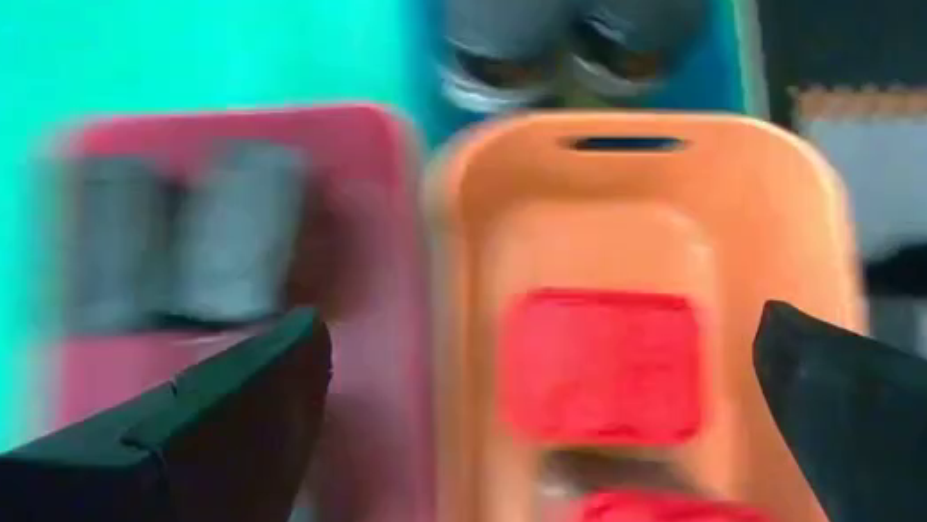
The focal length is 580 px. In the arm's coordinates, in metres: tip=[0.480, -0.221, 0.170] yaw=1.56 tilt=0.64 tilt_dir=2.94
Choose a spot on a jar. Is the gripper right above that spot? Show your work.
Jar: at (640, 22)
Going straight down, the gripper lands at: (466, 372)
Gap right in the picture ~ 0.042 m
Gap up in the picture ~ 0.099 m
Picture right, in the arm's axes = (cos(yaw), sin(yaw)) = (cos(1.56), sin(1.56)) = (0.011, 1.000)
Picture up, in the arm's axes = (-sin(yaw), cos(yaw)) = (-1.000, 0.011)
Move = gap right * picture right + gap up * picture up = 0.042 * (0.011, 1.000) + 0.099 * (-1.000, 0.011) = (-0.099, 0.043) m
Target = tip + move = (0.480, -0.221) + (-0.099, 0.043) = (0.381, -0.178) m
Distance to move = sqrt((-0.099)**2 + 0.043**2) = 0.108 m
Lined up (within 0.02 m)? 0.108 >= 0.02, so no
